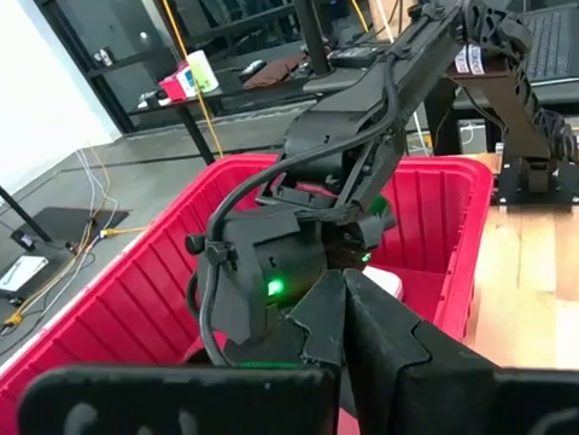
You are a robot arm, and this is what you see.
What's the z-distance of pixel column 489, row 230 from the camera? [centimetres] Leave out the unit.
65.5

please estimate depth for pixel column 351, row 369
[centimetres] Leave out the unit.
8.9

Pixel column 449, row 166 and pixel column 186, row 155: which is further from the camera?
pixel column 186, row 155

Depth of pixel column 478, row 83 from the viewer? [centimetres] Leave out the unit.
44.5

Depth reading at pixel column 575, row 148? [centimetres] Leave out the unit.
64.5

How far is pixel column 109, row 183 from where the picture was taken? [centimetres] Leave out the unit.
422.6

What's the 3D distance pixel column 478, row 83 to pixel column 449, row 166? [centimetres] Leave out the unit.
10.3

